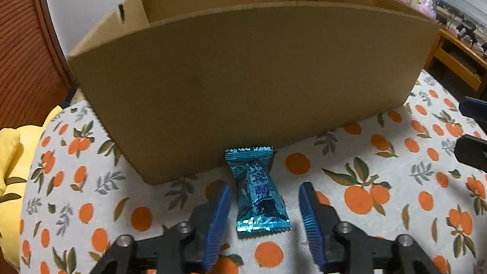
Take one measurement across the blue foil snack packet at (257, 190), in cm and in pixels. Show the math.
Real size ≈ 6.2 cm
Edge pixels: (251, 147), (264, 233)
Size in pixels = sqrt((264 - 251)^2 + (233 - 147)^2) = 87 px
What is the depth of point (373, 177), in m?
0.16
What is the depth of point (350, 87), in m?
0.15
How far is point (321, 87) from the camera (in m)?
0.14
